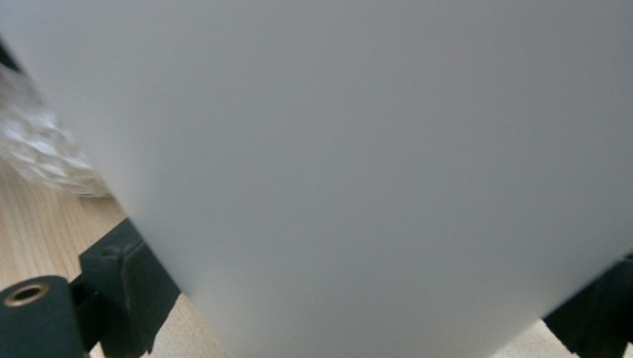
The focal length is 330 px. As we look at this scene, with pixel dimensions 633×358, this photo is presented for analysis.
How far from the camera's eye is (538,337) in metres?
0.100

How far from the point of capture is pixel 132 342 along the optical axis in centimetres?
6.6

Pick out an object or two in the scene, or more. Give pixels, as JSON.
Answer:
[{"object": "cup", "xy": [359, 149]}]

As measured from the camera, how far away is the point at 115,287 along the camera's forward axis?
6.2cm
